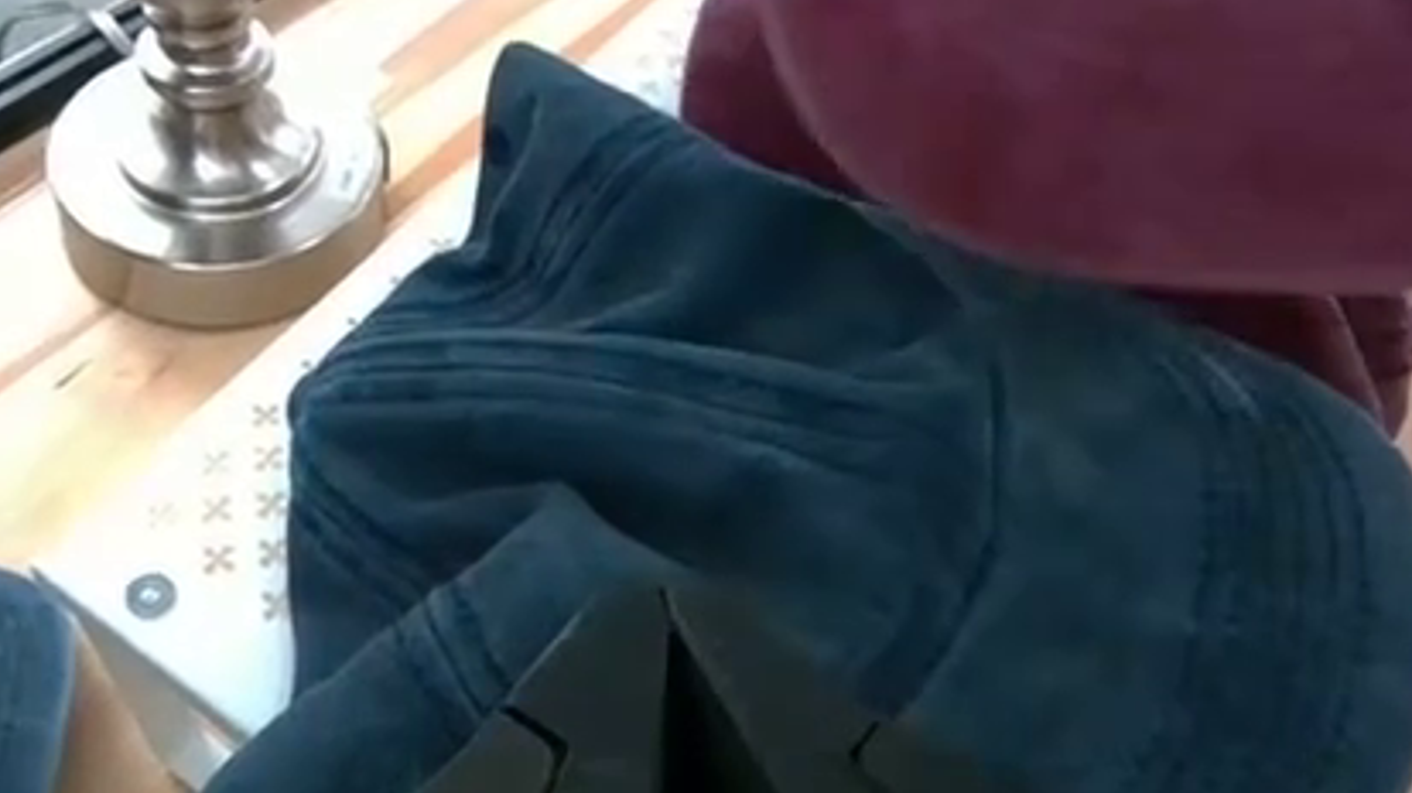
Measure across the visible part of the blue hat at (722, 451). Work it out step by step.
Physical span ≈ 21.1 cm
Endpoints: (296, 443), (1407, 465)
Apparent span = √((1407 − 296)² + (465 − 443)²) = 1111 px
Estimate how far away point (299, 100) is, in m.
0.441
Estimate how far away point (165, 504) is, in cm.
23.2
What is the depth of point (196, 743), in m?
0.234
